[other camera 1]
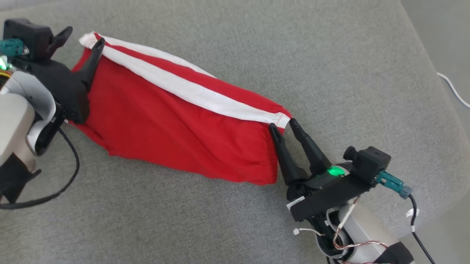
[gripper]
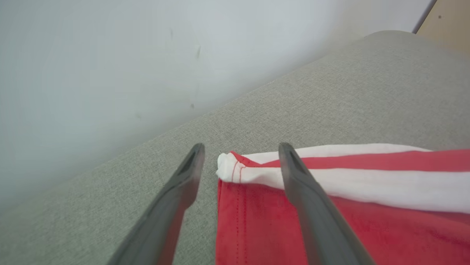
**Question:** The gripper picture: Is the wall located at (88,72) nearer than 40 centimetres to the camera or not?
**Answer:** Yes

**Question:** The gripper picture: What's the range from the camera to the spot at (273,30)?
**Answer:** Approximately 32.8 centimetres

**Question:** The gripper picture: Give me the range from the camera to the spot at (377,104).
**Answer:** Approximately 26.1 centimetres

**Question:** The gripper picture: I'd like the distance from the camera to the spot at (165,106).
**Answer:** Approximately 30.2 centimetres

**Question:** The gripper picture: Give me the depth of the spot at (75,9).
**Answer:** Approximately 17.9 centimetres

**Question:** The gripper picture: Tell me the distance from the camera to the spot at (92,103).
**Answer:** Approximately 24.0 centimetres

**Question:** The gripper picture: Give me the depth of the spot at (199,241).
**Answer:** Approximately 12.5 centimetres

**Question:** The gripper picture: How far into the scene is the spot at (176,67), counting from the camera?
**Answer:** Approximately 27.5 centimetres

